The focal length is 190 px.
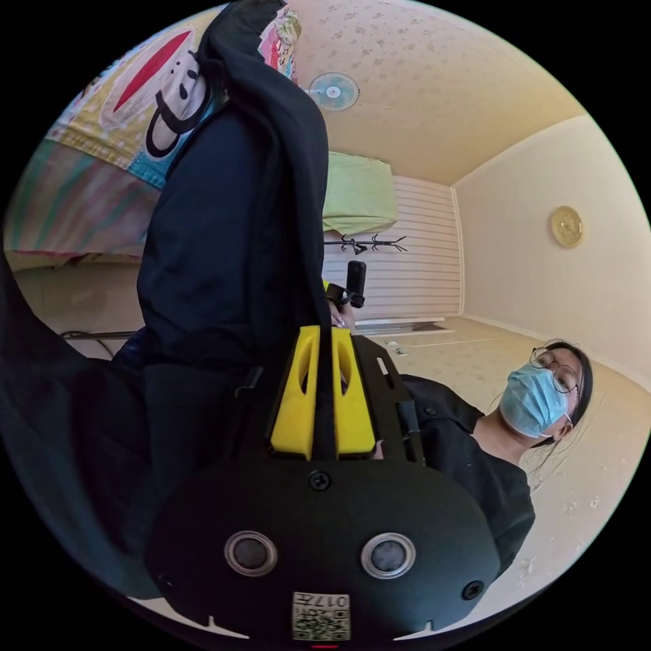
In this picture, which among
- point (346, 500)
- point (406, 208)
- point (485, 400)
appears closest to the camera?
point (346, 500)

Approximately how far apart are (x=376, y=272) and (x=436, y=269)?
2.839ft

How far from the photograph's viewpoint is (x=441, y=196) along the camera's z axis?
6.484 feet

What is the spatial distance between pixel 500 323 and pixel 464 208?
5.270ft

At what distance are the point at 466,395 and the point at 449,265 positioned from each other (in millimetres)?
2216

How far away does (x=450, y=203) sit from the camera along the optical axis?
78.82 inches

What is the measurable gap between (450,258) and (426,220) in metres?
0.616

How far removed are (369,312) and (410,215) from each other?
4.494 ft

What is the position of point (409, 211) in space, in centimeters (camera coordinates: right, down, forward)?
(102.3, -152.3, 201.1)

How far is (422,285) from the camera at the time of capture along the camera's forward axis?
2.259 meters

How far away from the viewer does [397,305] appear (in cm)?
229.1

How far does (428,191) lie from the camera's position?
195.5 centimetres

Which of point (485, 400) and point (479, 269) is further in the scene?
point (479, 269)

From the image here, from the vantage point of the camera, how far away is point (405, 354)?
1.153 m

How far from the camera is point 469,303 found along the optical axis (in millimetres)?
2209

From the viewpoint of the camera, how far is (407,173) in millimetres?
1821

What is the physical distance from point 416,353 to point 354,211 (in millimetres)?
1526

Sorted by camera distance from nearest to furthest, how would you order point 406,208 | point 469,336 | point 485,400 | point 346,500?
point 346,500, point 485,400, point 469,336, point 406,208

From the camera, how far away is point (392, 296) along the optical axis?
225.8cm

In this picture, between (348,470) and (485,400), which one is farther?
(485,400)

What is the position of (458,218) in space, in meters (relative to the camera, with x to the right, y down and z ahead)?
(1.826, -1.609, 2.034)

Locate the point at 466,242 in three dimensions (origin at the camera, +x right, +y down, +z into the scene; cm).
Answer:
(186.9, -121.8, 202.2)

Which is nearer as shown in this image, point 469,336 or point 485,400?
point 485,400
